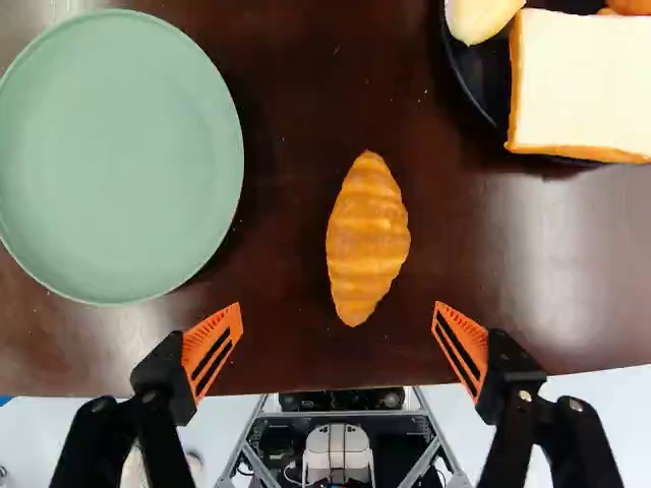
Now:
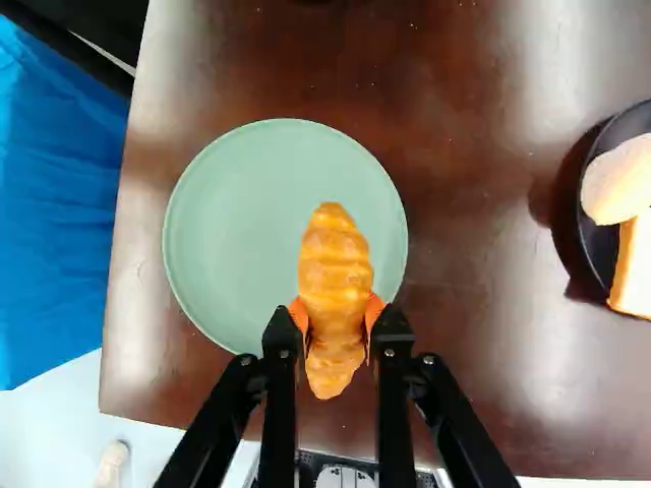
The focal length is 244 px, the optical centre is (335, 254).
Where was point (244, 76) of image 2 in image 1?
out of view
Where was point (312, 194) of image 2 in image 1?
[128, 98]
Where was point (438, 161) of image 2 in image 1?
[271, 21]
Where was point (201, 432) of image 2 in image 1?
on the gripper
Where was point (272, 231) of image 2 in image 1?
[94, 154]
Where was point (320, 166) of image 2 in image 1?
[128, 60]
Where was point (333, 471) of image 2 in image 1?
[321, 429]
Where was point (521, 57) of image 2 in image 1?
out of view
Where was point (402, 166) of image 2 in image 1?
[229, 39]
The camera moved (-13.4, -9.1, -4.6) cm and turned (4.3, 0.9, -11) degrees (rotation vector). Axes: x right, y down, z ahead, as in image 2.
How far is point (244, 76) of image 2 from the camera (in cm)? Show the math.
Match in image 1: out of view, so can't triangulate
Depth by eye: about 26.9 cm
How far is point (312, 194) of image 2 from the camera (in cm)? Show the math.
Match in image 1: (128, 98)
Lens distortion: small
Corrected for the turn = (128, 98) rotated by (-4.3, -0.9, 11) degrees = (163, 86)
Shift in x = 163 - 312 = -149 px
Pixels from centre = 163 - 335 = -172 px
Depth = (focal length * move right - pixels from centre * move ahead) / shift = (244 * (-13.4) - (-172) * (-4.6)) / (-149) = (-3269.6 - 791.2) / (-149) = -4060.8 / (-149) = 27.3 cm
